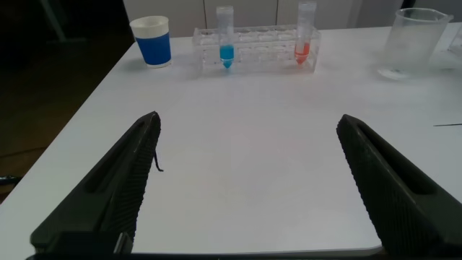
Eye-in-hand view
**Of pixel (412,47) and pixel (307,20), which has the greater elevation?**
Pixel (307,20).

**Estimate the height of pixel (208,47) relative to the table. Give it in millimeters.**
Approximately 53 millimetres.

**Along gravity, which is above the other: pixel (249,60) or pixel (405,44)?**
Pixel (405,44).

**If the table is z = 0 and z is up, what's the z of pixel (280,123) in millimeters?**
Approximately 0 millimetres.

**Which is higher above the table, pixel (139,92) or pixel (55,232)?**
Pixel (55,232).

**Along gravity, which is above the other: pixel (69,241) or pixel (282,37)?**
Pixel (69,241).

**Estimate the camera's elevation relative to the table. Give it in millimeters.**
Approximately 226 millimetres.

